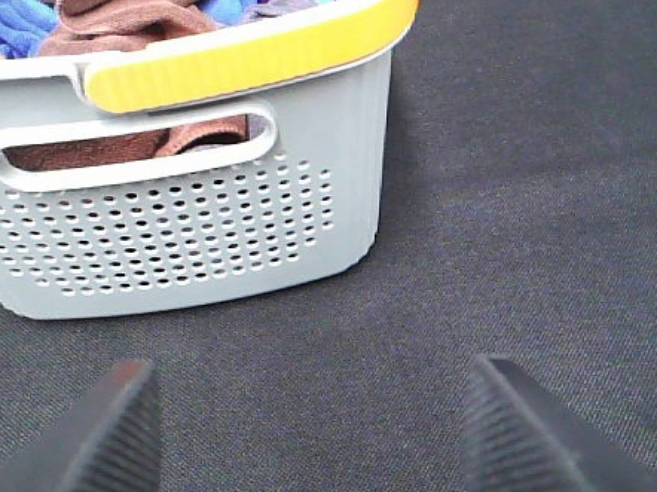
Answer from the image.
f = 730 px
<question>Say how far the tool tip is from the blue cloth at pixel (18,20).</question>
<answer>roughly 43.7 cm</answer>
